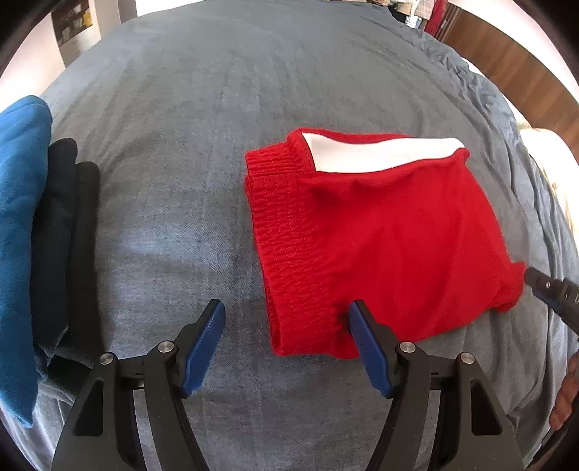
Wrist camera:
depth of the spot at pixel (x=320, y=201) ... 13 cm.
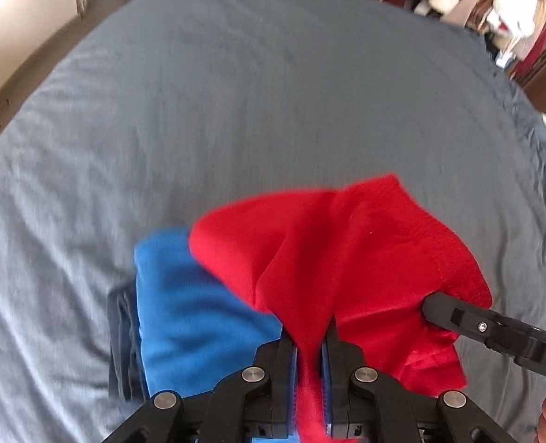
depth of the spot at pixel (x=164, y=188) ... 33 cm.
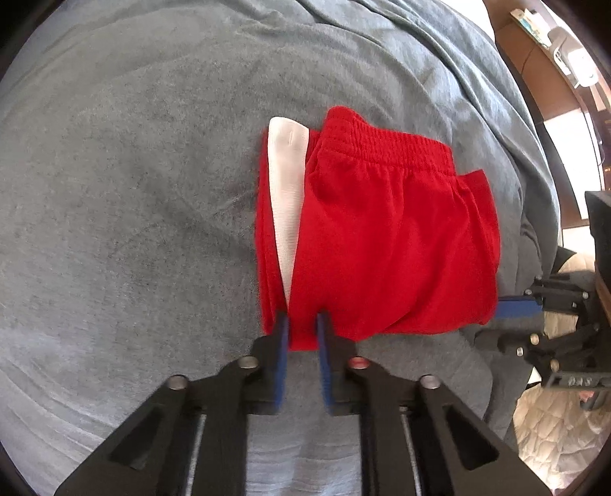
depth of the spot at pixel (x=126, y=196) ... 10 cm.
